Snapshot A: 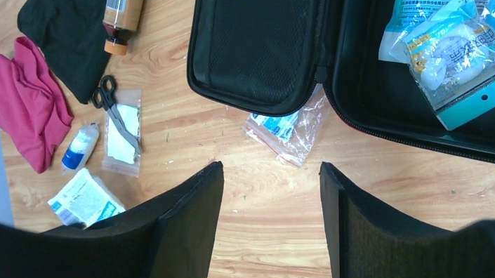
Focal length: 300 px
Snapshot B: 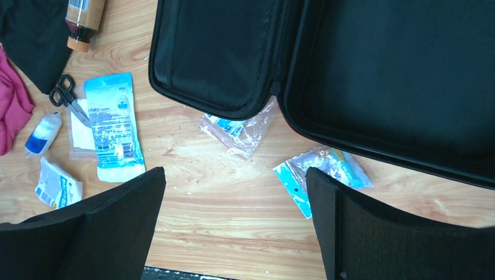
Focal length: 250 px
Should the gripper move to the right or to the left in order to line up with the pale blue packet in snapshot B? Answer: left
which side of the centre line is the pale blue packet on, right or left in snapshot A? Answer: right
